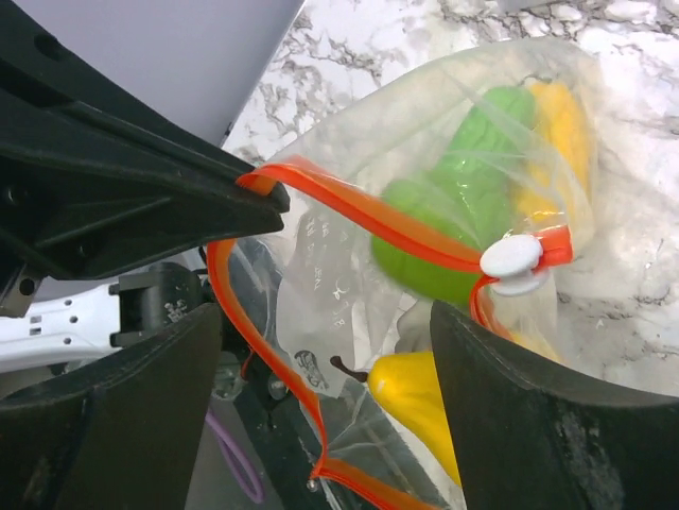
Tell me the distance between the surface at (65, 122) and the surface at (158, 436). In cm, please. Number only. 8.7
How far does the surface at (292, 135) lie from the point of view of this shot, in cm? Number only. 49.2
Give me the range from the camera to the surface at (630, 111). In cm, please. Number only. 27.6
Measure how far the surface at (640, 353) and the surface at (140, 133) are from each other. In cm, please. Number only. 29.3
The surface at (140, 133) or the surface at (158, 436): which one is farther away from the camera? surface at (140, 133)
How much is the distance from the surface at (292, 135) to the surface at (199, 176), in cm? Number only. 38.0
Estimate the camera's range to the surface at (65, 122). In cm, please. Number only. 11.3
From where this photo was taken, how far away is the surface at (640, 353), in cm? Number only. 25.4
